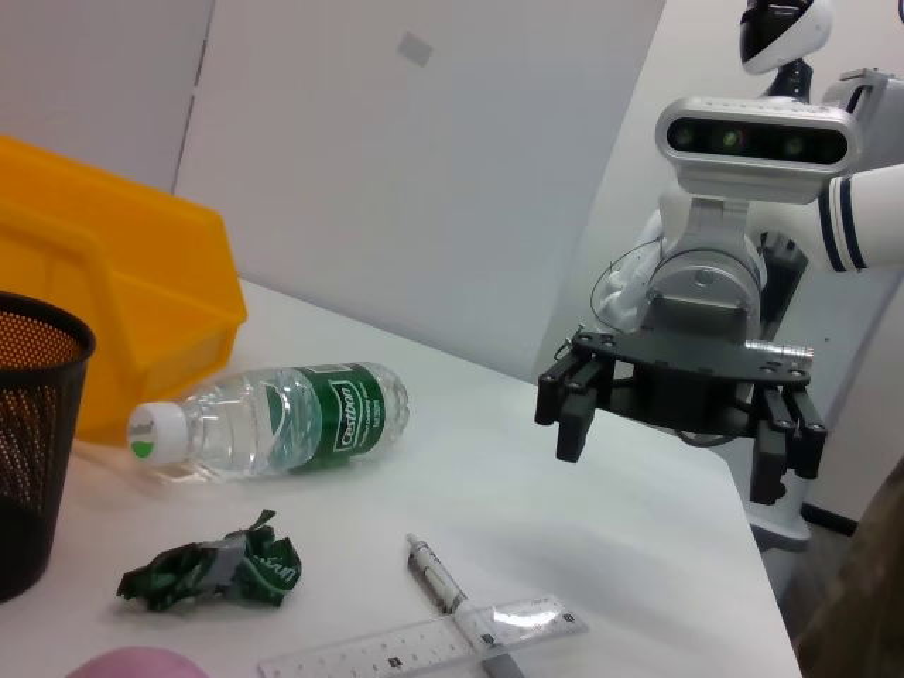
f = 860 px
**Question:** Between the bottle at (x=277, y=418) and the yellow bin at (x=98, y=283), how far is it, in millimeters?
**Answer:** 117

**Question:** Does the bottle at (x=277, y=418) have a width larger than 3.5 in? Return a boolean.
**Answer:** False

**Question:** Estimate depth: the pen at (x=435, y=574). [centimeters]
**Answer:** 44.4

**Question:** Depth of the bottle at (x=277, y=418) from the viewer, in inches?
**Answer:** 18.9

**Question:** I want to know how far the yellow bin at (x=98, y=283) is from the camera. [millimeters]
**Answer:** 434

